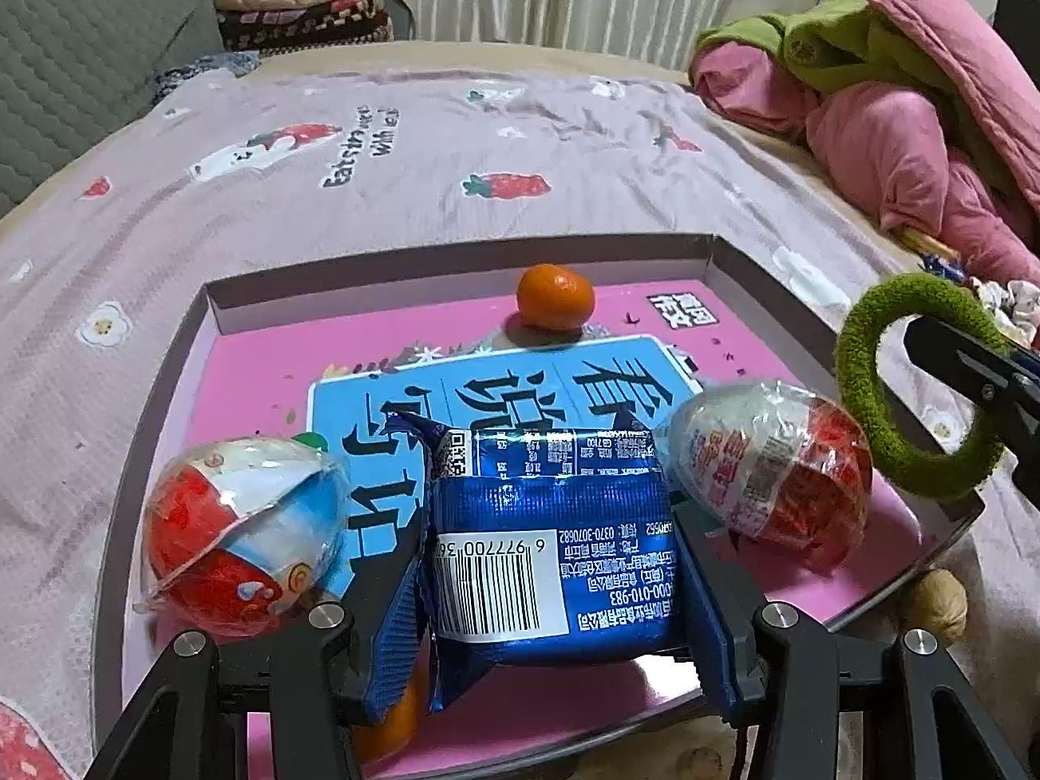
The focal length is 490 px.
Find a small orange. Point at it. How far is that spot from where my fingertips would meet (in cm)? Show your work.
Where the fingertips would meet: pixel (558, 520), depth ≈ 13.1 cm
Small orange: pixel (555, 298), depth ≈ 22.2 cm
Forward = object depth - fingertip depth = 22.2 - 13.1 = 9.1 cm
Right of the fingertips ≈ -0.1 cm
Down from the fingertips ≈ -7.7 cm
Straight-line distance = sqrt(forward^2 + right^2 + down^2) = sqrt(9.1^2 + (-0.1)^2 + (-7.7)^2) = 11.9 cm
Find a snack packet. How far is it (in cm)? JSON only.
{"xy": [551, 540], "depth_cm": 9.5}
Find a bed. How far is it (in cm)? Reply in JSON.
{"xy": [424, 164], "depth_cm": 39.2}
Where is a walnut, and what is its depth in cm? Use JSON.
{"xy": [936, 603], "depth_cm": 12.3}
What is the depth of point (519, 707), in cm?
11.4
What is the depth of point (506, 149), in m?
0.441
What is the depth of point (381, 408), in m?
0.192
